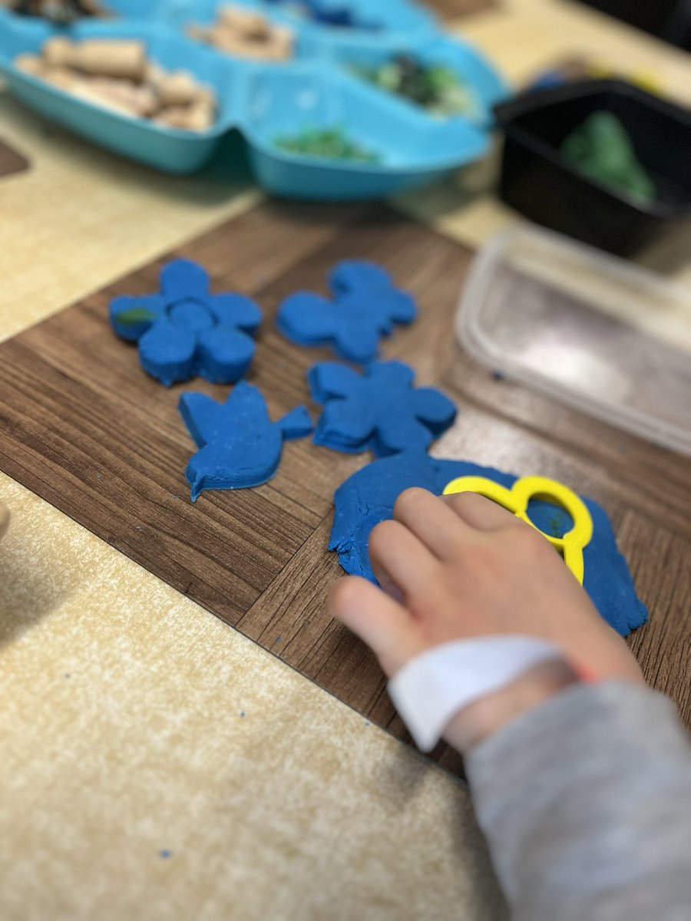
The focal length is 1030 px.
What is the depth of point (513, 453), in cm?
46.7
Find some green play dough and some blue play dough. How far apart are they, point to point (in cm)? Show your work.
Green play dough: pixel (608, 156), depth ≈ 62.5 cm
Blue play dough: pixel (434, 476), depth ≈ 42.8 cm
Gap in the image plane ≈ 22.6 cm
Depth gap = 62.5 - 42.8 = 19.7 cm
Straight-line distance = √(gap in the image plane² + depth gap²) = √(22.6² + 19.7²) = 30.0 cm
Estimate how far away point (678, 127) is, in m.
0.645
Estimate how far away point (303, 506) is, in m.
0.416
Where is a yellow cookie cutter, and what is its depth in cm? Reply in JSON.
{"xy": [542, 493], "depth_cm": 42.9}
